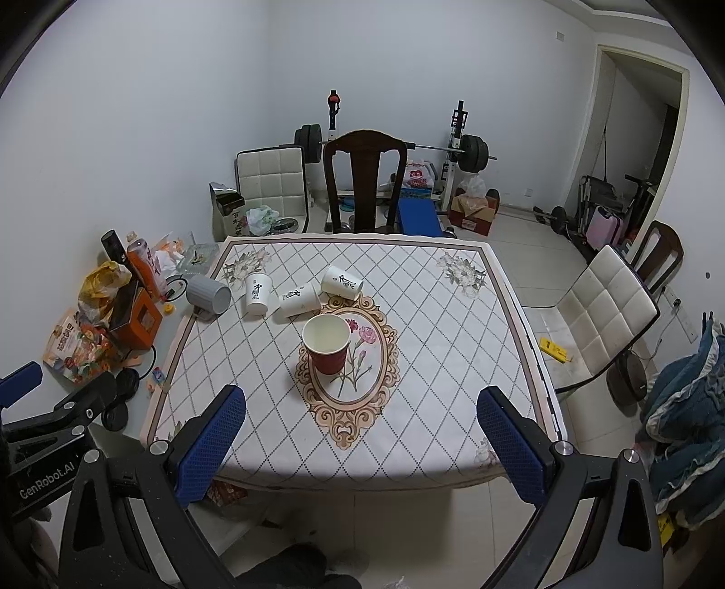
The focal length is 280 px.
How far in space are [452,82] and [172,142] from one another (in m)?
2.136

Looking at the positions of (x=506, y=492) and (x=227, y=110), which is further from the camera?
(x=227, y=110)

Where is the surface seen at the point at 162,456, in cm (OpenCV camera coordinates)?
(-6.2, 4.7, 6.3)

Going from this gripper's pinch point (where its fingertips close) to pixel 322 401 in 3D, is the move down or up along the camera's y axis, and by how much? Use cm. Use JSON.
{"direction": "down", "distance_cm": 14.5}

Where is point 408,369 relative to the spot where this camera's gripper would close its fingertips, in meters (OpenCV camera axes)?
(0.099, 0.094, 0.443)

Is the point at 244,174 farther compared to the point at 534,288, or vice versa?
the point at 534,288

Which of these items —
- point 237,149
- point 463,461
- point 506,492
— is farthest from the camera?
point 237,149

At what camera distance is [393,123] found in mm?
1991

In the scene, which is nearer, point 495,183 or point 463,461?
point 463,461

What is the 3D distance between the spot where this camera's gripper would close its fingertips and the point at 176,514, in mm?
99

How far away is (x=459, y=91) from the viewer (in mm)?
1722

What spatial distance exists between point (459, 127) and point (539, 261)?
1328 millimetres

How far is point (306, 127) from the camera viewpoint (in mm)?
1767

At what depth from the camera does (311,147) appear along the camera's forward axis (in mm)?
1833

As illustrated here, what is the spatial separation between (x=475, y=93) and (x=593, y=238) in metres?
1.822

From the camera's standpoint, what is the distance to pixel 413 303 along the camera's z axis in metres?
0.698

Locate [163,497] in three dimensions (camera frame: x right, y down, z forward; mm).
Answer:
(-52, 50, 47)

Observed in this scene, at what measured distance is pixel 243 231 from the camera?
1.283 metres

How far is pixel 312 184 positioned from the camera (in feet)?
7.903

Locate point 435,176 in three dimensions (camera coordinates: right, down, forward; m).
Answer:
(0.696, -1.212, 2.325)

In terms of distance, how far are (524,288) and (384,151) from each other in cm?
139.5

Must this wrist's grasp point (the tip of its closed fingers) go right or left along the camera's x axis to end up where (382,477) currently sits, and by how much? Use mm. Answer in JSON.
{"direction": "right", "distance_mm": 38}

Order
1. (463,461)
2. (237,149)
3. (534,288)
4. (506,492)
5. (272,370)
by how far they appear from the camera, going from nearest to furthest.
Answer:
(463,461), (272,370), (506,492), (237,149), (534,288)

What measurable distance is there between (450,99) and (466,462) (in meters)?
2.518

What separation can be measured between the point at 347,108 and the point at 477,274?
194.8 centimetres

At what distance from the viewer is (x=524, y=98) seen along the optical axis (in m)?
1.663

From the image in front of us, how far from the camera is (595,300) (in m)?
0.860
